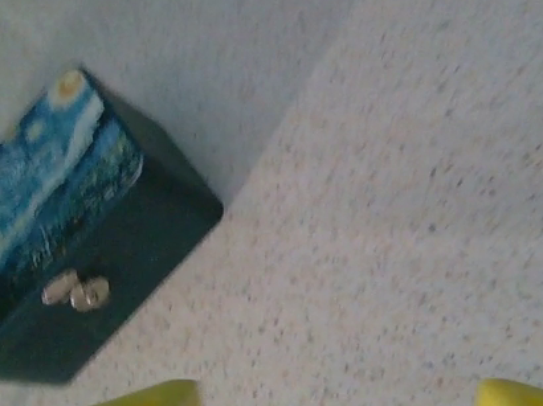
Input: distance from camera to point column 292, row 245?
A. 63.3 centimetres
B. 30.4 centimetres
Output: B.
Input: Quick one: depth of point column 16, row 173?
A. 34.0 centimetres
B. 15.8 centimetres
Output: A.
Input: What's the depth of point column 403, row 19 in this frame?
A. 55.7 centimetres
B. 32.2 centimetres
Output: B.
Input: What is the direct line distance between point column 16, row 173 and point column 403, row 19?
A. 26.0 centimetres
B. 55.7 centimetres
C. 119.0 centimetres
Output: A.
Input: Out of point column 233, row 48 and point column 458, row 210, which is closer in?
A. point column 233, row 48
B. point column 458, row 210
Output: B.
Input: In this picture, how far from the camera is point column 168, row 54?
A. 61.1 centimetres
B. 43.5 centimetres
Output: B.
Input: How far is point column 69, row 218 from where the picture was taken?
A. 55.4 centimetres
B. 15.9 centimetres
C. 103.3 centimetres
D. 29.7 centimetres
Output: D.
